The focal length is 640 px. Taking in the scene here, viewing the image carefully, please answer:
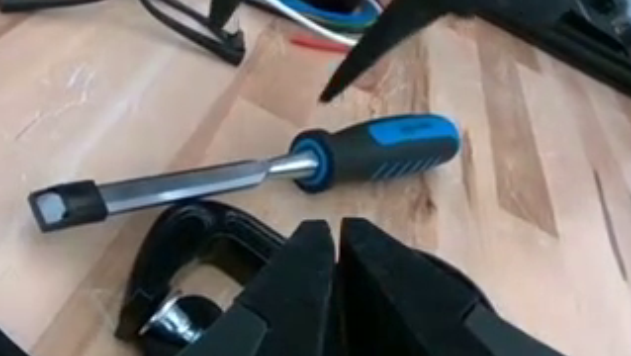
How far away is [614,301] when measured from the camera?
39.4 centimetres

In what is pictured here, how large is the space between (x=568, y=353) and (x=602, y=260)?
11.0 cm

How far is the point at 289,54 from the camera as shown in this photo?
1.433ft

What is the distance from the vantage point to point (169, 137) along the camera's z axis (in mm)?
312

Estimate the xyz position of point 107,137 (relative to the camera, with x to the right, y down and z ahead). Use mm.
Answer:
(-97, -19, 291)

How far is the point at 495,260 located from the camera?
1.212 feet

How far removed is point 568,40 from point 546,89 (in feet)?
0.446

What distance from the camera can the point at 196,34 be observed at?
38.4 centimetres

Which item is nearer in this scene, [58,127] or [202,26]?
[58,127]

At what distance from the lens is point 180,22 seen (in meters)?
0.382

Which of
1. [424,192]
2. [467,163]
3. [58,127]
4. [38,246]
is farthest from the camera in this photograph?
[467,163]

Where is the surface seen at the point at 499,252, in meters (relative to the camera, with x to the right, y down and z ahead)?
(0.103, 0.041, 0.376)

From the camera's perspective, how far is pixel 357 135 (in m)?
0.337

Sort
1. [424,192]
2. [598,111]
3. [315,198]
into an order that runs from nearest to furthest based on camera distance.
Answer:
[315,198]
[424,192]
[598,111]

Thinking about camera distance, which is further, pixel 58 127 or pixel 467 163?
pixel 467 163

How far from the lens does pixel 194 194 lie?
27.4 cm

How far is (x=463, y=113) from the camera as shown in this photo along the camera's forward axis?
0.500m

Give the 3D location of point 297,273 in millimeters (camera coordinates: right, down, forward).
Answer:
(-2, 12, 81)

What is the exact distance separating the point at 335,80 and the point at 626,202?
33.1 cm

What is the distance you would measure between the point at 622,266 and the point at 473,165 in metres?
0.112

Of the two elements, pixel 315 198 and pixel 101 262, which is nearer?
pixel 101 262

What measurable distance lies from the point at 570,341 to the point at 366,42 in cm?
19.3

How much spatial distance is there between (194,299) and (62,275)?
4.9cm
